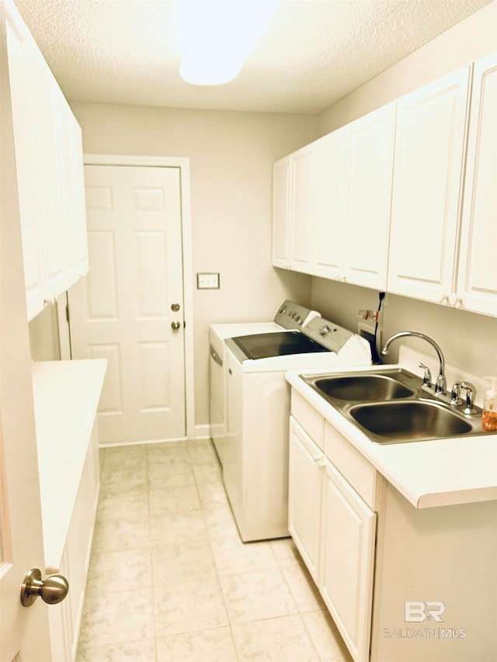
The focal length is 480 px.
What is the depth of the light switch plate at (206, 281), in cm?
364.8
